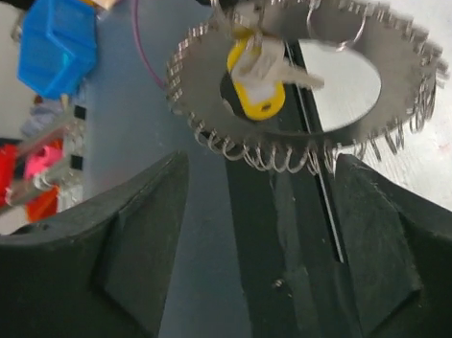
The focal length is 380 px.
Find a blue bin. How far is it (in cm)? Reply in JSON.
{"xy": [54, 36], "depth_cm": 79.3}
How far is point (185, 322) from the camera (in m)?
0.507
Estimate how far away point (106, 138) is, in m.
0.763
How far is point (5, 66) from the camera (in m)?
2.254
